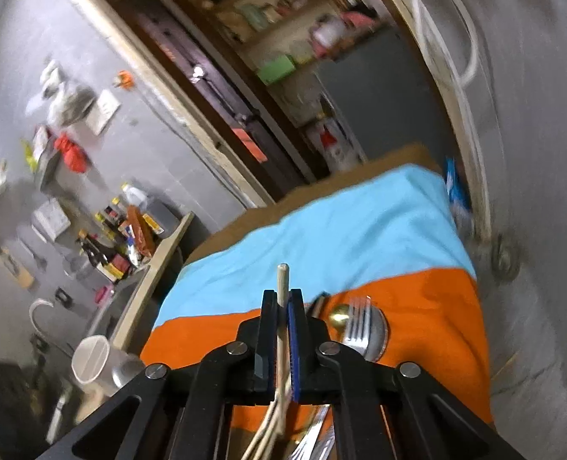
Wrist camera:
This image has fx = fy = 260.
The wooden chopstick at (283,282) is at a depth of 4.3 inches.
The distance between the camera and the holder at (90,360) comes out to 11.5 inches.
The distance between the camera and pixel (121,161) comes out to 31.2 inches.
